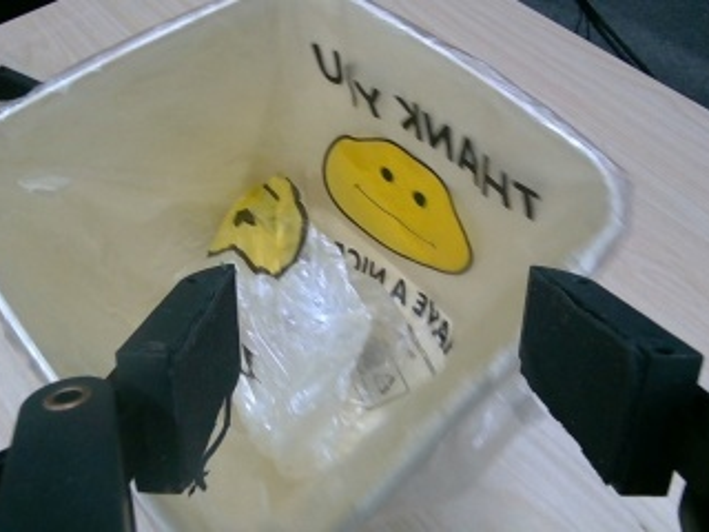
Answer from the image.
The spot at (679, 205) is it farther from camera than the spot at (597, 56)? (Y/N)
N.
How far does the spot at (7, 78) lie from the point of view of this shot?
Roughly 30.8 centimetres.
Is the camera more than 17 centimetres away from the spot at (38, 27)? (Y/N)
Y.
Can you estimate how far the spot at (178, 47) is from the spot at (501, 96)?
Roughly 11.9 centimetres.
